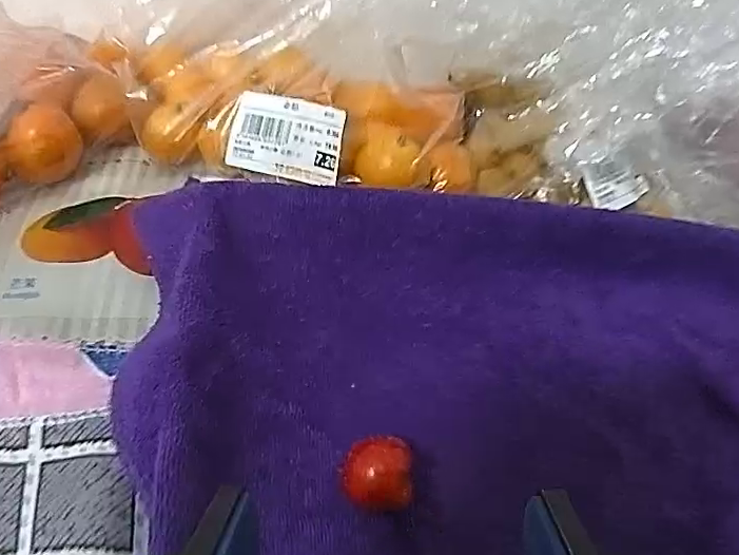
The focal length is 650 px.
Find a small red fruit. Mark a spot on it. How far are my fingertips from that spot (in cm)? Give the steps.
Where the fingertips would meet: pixel (389, 509), depth ~ 13.1 cm
Small red fruit: pixel (381, 461), depth ~ 19.5 cm
Forward = object depth - fingertip depth = 19.5 - 13.1 = 6.4 cm
Right of the fingertips ~ -0.3 cm
Down from the fingertips ~ 0.2 cm
Total distance = sqrt(forward**2 + right**2 + down**2) = sqrt(6.4**2 + (-0.3)**2 + 0.2**2) = 6.4 cm
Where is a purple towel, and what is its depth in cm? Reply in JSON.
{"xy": [621, 361], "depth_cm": 26.2}
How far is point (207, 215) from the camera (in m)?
0.230
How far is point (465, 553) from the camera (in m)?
0.201
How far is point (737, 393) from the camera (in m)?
0.261
